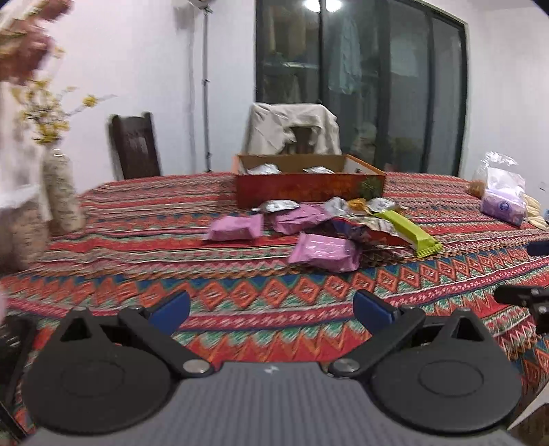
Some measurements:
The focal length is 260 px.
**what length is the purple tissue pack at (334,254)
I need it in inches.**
3.4 inches end to end.

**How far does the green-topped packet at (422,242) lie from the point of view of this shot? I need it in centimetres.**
The camera is 35.0 centimetres from the green-topped packet at (422,242).

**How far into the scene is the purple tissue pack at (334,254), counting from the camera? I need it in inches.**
Estimated at 12.5 inches.

